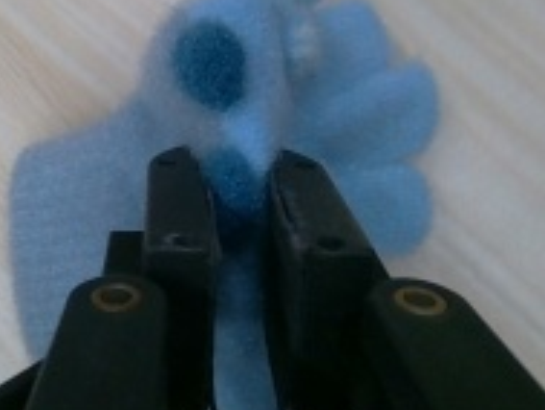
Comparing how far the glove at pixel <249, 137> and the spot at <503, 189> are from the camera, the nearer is the glove at pixel <249, 137>.
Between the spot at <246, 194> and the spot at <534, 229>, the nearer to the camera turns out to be the spot at <246, 194>.
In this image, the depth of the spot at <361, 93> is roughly 118 mm.
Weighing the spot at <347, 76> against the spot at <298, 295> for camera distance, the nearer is the spot at <298, 295>.
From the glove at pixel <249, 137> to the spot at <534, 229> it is 100 mm.
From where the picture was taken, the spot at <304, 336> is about 73 mm away.
